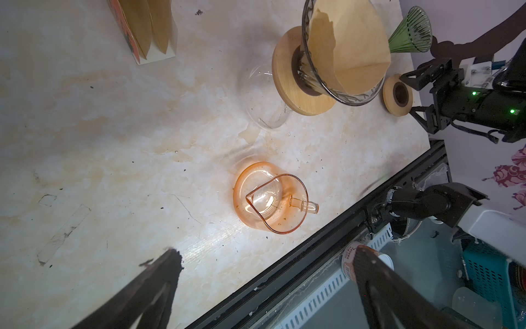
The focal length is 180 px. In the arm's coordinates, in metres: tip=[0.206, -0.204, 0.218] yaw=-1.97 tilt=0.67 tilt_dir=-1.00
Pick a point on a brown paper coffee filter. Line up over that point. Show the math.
Brown paper coffee filter: at (350, 48)
Going straight down, the gripper lands at: (208, 201)
Offset right in the picture ≈ 0.127 m
Offset up in the picture ≈ 0.170 m
Picture right, in the arm's axes = (cos(yaw), sin(yaw)) = (cos(-1.97), sin(-1.97)) = (-0.389, -0.921)
Picture up, in the arm's axes = (-sin(yaw), cos(yaw)) = (0.921, -0.389)
Move = offset right × picture right + offset up × picture up = 0.127 × (-0.389, -0.921) + 0.170 × (0.921, -0.389) = (0.107, -0.183) m
Goal = tip + move = (0.206, -0.204) + (0.107, -0.183) = (0.313, -0.387) m
Length of the move = √(0.107² + (-0.183)²) = 0.212 m
Lined up already (within 0.02 m)? 0.212 ≥ 0.02, so no
